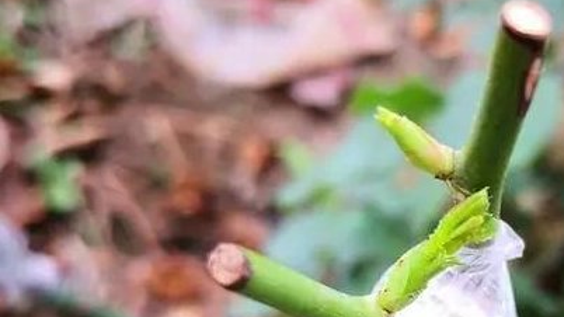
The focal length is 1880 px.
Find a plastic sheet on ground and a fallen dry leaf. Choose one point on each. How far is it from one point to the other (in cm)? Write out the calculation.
Plastic sheet on ground: pixel (183, 9), depth ~ 91.0 cm
Fallen dry leaf: pixel (323, 89), depth ~ 89.1 cm
Offset in the image plane ~ 7.9 cm
Depth offset = 91.0 - 89.1 = 1.9 cm
Total distance = sqrt(offset in the image plane**2 + depth offset**2) = sqrt(7.9**2 + 1.9**2) = 8.1 cm
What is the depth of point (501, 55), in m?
0.351
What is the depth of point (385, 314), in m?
0.370
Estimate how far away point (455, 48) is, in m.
0.919
